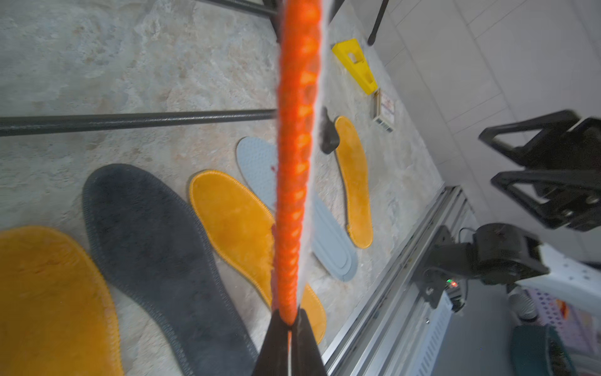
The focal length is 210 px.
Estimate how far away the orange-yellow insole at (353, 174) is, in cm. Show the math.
Real size ≈ 23.9 cm
Opposite edges: (345, 117), (364, 248)
Size in pixels = sqrt((364 - 345)^2 + (248 - 117)^2) = 132 px
Depth = focal length * real size / size in pixels = 210 * 23.9 / 132 = 38.0 cm
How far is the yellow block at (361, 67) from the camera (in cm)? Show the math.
Real size ≈ 12.9 cm
Opposite edges: (341, 42), (377, 87)
Size in pixels = sqrt((377 - 341)^2 + (87 - 42)^2) = 58 px
Depth = focal length * real size / size in pixels = 210 * 12.9 / 58 = 46.7 cm
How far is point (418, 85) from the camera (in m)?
0.623
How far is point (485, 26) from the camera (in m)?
0.488
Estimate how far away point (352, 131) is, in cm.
42.2
